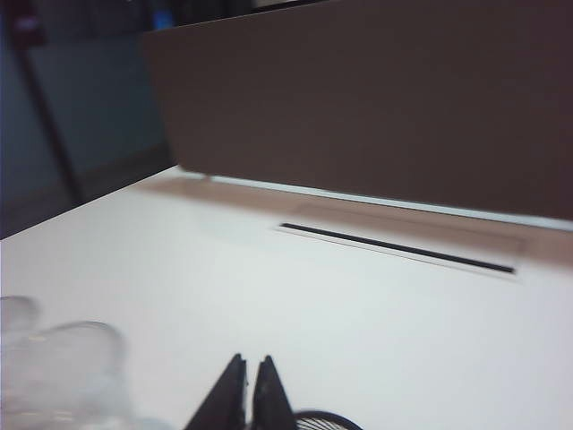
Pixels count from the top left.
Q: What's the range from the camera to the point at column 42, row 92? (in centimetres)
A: 271.3 cm
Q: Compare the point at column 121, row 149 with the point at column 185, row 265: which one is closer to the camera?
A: the point at column 185, row 265
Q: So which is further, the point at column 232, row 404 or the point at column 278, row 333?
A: the point at column 278, row 333
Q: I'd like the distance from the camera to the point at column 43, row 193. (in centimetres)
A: 282.2 cm
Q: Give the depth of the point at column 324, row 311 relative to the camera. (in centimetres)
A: 50.2 cm
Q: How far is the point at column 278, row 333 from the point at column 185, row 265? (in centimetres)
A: 23.8 cm
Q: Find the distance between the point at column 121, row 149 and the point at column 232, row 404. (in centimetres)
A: 343.1 cm
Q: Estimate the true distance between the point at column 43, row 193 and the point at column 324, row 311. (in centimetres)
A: 291.8 cm
